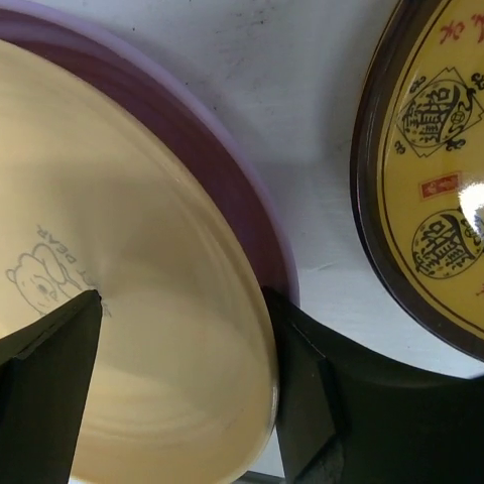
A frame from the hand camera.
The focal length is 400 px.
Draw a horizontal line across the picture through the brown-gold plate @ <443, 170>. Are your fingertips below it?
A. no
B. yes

B.

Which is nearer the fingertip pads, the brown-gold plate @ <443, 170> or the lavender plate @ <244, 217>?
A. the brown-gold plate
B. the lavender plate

B.

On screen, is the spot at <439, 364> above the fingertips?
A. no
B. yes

A.

